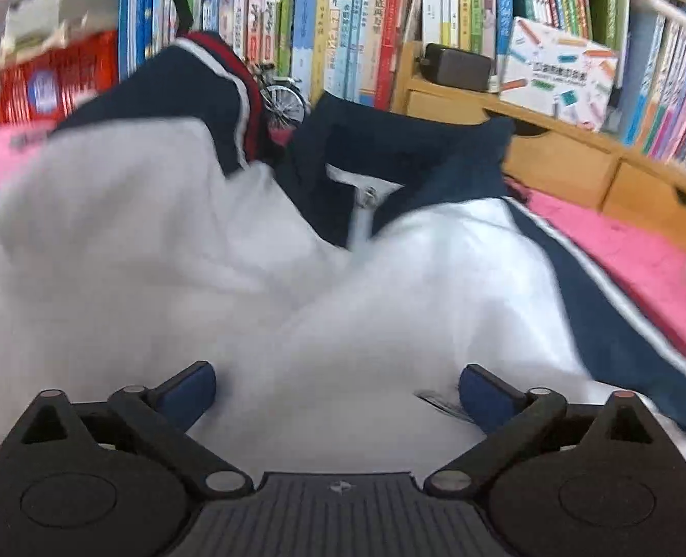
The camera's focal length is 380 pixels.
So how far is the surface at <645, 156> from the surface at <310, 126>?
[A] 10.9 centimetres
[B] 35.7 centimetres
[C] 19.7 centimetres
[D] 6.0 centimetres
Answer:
B
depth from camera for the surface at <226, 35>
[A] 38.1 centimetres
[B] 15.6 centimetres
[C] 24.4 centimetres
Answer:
A
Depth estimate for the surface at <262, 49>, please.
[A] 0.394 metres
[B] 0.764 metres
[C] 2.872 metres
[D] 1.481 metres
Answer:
A
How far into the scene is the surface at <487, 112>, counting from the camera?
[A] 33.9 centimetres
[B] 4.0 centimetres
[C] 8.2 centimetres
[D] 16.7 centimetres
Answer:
A
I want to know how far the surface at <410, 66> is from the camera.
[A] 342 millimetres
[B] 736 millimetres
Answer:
A
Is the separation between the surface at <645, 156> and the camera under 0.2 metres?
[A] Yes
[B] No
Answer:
B
